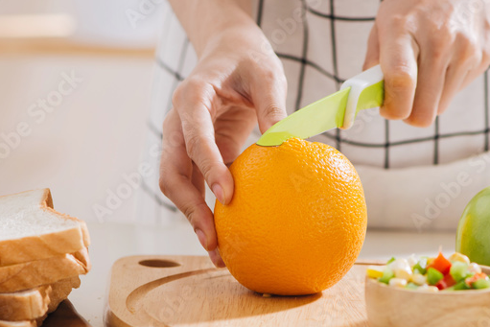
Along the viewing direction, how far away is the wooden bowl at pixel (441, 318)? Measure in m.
About 0.659 m
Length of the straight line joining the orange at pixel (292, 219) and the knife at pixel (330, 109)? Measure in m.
About 0.074 m
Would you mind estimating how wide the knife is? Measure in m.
About 0.021 m
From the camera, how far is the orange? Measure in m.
About 0.757 m
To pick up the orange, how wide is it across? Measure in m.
About 0.083 m
